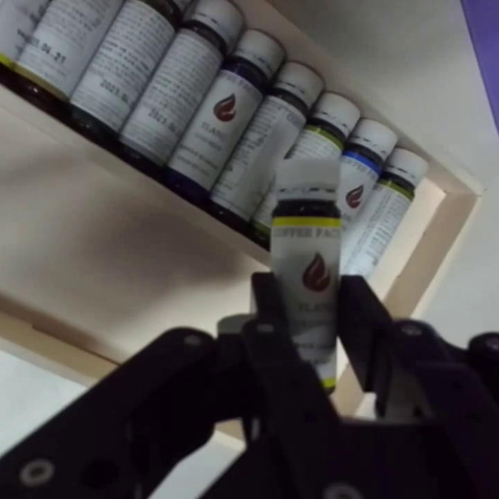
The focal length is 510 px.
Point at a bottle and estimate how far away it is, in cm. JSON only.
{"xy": [233, 99], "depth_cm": 22.1}
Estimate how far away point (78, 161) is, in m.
0.228
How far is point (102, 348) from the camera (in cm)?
24.7
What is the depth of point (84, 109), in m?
0.206
